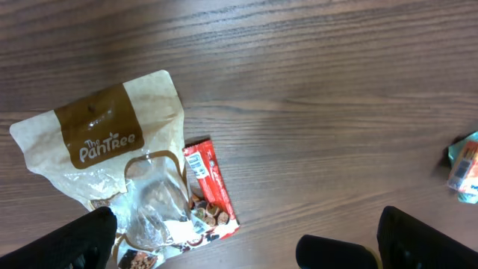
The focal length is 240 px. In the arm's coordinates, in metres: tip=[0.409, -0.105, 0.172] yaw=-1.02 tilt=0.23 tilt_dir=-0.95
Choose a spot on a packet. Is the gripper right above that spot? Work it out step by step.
Packet: pixel (101, 145)
Going straight down, the gripper lands at: (200, 95)
Offset right in the image ≈ -0.096 m
Offset up in the image ≈ -0.036 m
Image right, in the arm's axes = (cos(yaw), sin(yaw)) = (cos(-1.02), sin(-1.02)) = (0.523, -0.852)
Image up, in the arm's axes = (-sin(yaw), cos(yaw)) = (0.852, 0.523)
Move = offset right × image right + offset up × image up = -0.096 × (0.523, -0.852) + (-0.036) × (0.852, 0.523) = (-0.081, 0.063) m
Goal = tip + move = (0.409, -0.105) + (-0.081, 0.063) = (0.328, -0.042) m
Distance to move = √((-0.081)² + 0.063²) = 0.103 m
Lined up (within 0.02 m)? 0.103 ≥ 0.02, so no
